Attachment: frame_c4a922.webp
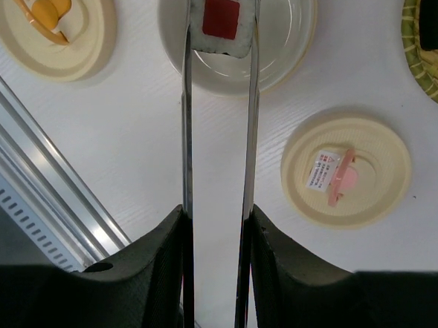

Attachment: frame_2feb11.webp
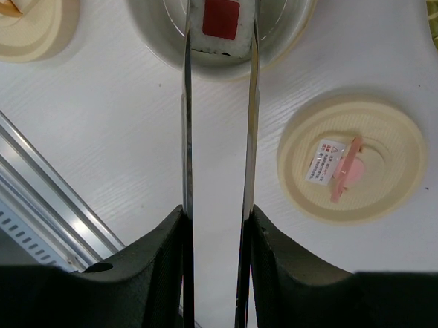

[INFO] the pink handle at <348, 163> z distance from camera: 23.2 cm
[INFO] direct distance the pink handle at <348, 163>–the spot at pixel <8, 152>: 33.6 cm
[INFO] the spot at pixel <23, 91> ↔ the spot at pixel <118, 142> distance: 9.7 cm
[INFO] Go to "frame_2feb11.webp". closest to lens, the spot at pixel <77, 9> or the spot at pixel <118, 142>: The spot at pixel <77, 9>
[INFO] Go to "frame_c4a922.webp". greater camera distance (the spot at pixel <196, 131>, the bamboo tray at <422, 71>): The spot at pixel <196, 131>
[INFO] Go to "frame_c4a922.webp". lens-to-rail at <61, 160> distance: 33.9 cm
